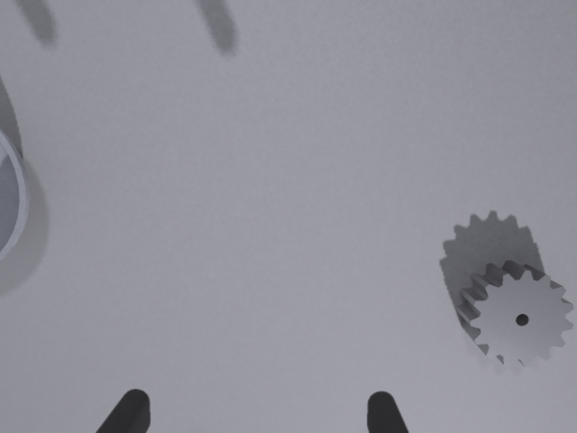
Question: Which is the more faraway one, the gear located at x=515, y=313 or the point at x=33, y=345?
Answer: The more distant is the point at x=33, y=345.

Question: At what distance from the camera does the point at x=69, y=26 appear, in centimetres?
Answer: Close to 21.6 cm.

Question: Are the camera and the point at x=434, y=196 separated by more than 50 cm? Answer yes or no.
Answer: No

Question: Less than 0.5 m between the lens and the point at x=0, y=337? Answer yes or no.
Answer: Yes

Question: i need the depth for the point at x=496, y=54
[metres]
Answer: Depth: 0.210 m.

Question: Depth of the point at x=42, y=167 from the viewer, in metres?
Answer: About 0.228 m.

